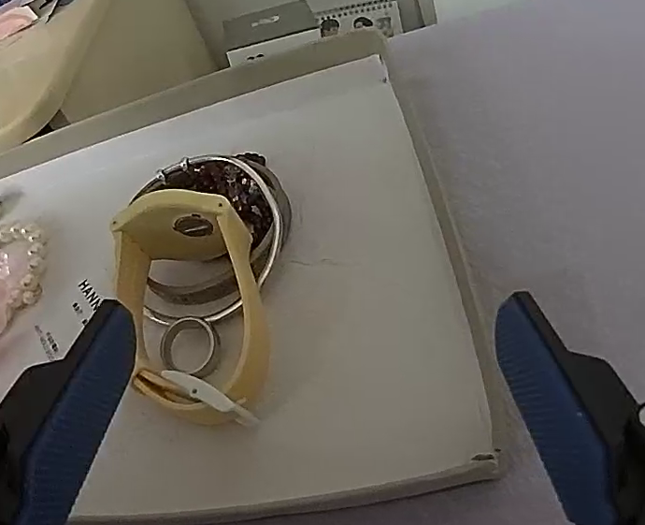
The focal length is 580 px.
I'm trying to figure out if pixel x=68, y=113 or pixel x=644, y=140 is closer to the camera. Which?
Pixel x=644, y=140
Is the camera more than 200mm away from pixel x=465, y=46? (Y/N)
Y
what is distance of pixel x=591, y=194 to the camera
186mm
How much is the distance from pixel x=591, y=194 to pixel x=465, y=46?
106mm
